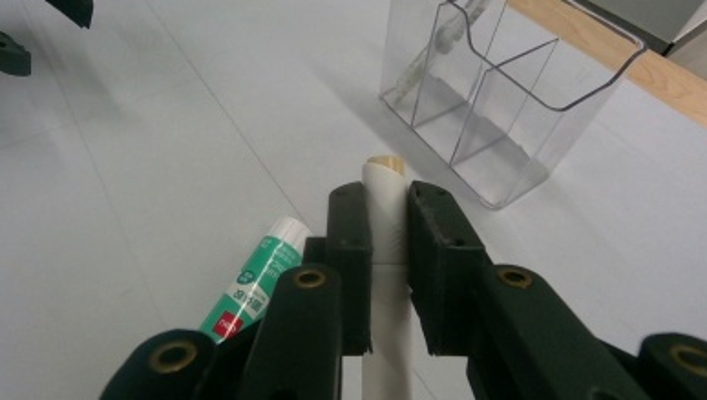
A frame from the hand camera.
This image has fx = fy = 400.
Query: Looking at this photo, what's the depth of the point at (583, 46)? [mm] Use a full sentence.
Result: The point at (583, 46) lies at roughly 211 mm from the camera.
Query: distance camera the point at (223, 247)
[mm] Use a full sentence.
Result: The distance from the camera to the point at (223, 247) is 228 mm.
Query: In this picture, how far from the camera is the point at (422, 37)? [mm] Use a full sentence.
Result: The distance from the camera to the point at (422, 37) comes out to 230 mm.
